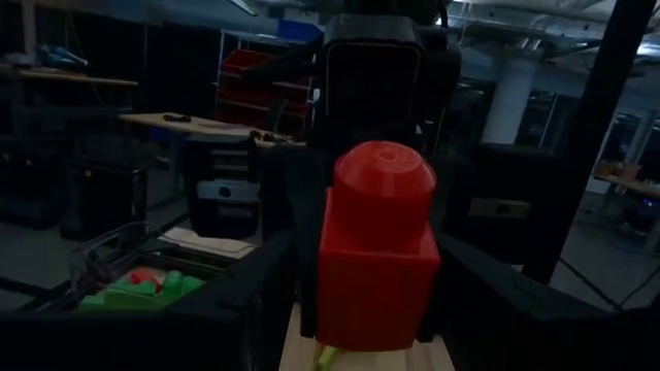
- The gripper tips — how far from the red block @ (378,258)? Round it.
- Approx. 3 centimetres
